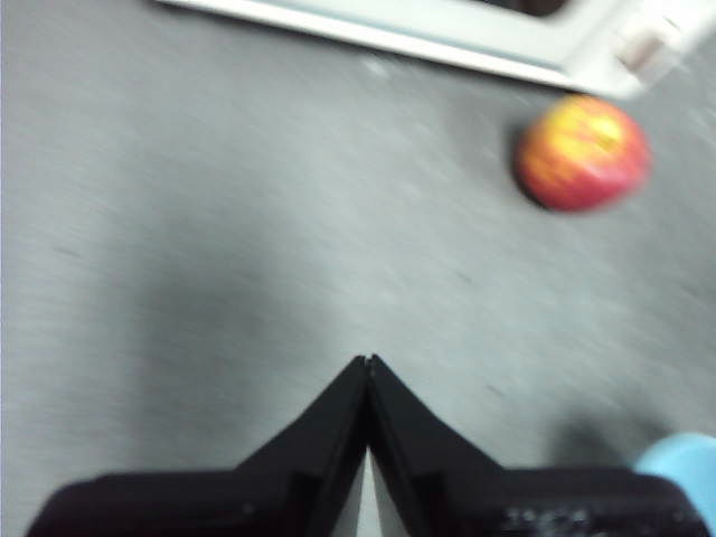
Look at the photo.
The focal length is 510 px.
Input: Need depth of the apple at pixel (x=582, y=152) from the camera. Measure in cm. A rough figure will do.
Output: 32cm
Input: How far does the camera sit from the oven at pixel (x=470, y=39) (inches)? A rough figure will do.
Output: 14in
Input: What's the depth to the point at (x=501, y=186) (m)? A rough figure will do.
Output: 0.36m
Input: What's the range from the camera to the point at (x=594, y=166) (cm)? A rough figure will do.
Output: 32cm
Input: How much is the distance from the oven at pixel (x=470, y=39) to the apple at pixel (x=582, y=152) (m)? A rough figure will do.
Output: 0.11m
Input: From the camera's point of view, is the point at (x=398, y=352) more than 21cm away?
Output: yes
